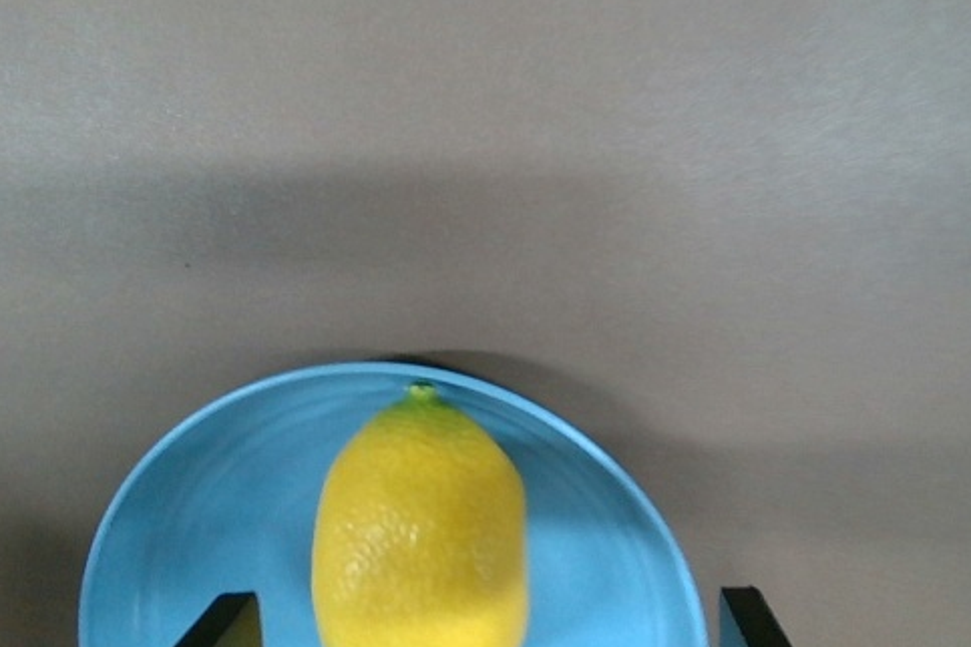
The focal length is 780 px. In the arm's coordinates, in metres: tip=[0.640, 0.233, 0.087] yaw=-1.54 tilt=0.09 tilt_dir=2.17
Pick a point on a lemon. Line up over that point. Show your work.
Lemon: pixel (421, 595)
Going straight down, the gripper lands at: (518, 498)
Offset right in the image ≈ -0.023 m
Offset up in the image ≈ -0.016 m
Image right, in the arm's axes = (cos(yaw), sin(yaw)) = (cos(-1.54), sin(-1.54)) = (0.031, -1.000)
Image up, in the arm's axes = (-sin(yaw), cos(yaw)) = (1.000, 0.031)
Move = offset right × image right + offset up × image up = -0.023 × (0.031, -1.000) + (-0.016) × (1.000, 0.031) = (-0.017, 0.023) m
Target = tip + move = (0.640, 0.233) + (-0.017, 0.023) = (0.623, 0.256) m
Distance to move = √((-0.017)² + 0.023²) = 0.029 m
Lined up before moving (within 0.02 m)? 0.029 ≥ 0.02, so no
